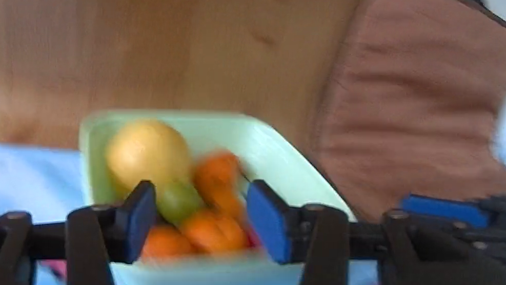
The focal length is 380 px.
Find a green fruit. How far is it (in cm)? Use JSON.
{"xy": [179, 200], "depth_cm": 23.8}
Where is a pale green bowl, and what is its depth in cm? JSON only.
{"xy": [267, 156], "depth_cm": 33.7}
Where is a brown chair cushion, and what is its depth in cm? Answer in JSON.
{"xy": [427, 65], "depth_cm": 40.6}
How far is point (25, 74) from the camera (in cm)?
34.5
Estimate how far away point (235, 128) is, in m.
0.350
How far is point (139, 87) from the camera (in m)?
0.378
